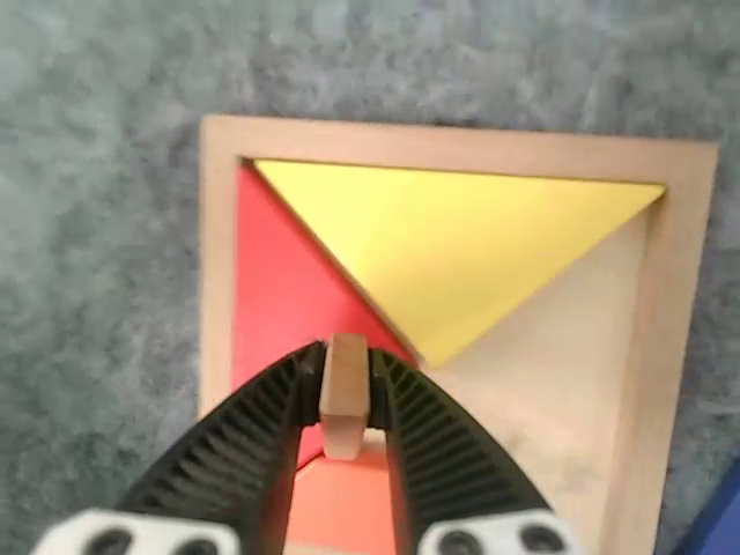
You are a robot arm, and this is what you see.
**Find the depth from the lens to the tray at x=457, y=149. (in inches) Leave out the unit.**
4.9

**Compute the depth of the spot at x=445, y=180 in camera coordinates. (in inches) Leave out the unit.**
4.9

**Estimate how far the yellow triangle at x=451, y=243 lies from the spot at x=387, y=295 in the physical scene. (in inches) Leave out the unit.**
0.8

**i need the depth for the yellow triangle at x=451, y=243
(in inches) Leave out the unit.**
5.0

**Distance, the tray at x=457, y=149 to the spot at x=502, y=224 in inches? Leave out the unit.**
0.8

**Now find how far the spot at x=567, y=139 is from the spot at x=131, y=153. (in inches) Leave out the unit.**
4.4

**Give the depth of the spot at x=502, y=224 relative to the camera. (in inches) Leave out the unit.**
4.9

